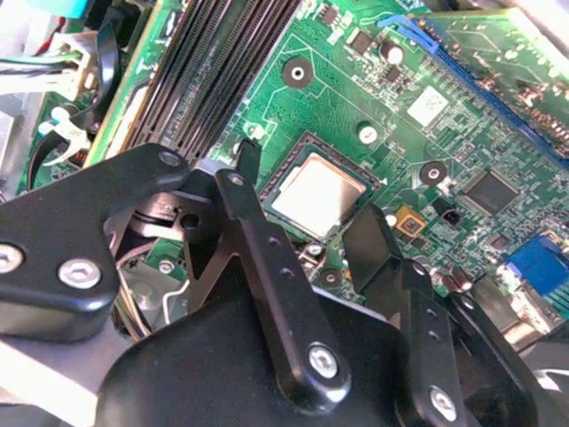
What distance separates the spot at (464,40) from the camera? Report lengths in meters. 0.10 meters.
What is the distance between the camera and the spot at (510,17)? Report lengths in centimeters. 7 centimeters.
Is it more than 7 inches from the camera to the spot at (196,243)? No.
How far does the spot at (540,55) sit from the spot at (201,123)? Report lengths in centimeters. 11 centimeters.
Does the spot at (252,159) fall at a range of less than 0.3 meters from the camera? Yes.
